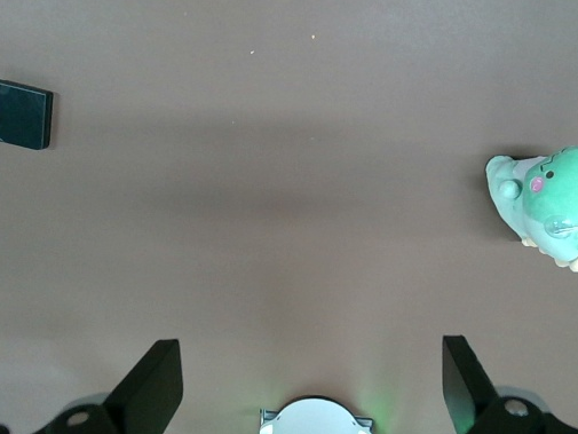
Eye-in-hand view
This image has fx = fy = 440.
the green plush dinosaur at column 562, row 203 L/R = right
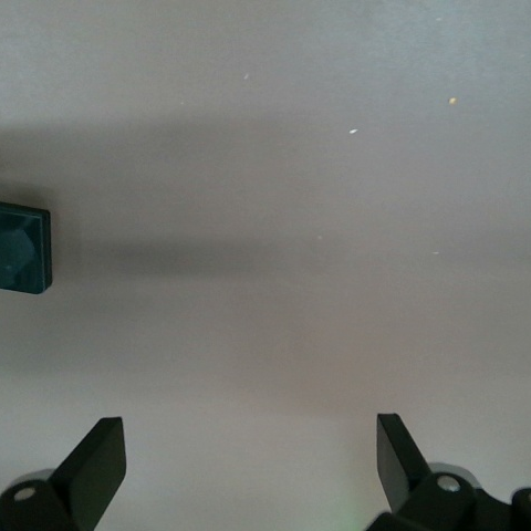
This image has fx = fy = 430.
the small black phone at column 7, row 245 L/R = left
